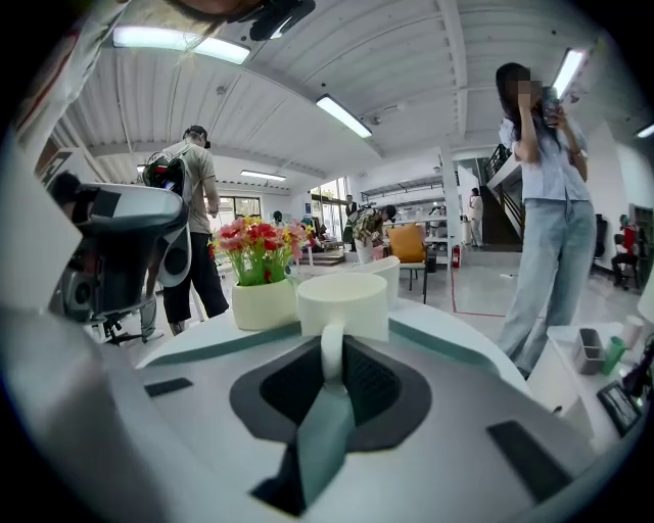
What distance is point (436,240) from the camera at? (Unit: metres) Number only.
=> 2.68
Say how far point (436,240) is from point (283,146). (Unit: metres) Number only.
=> 3.78
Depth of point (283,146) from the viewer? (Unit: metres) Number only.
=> 2.88
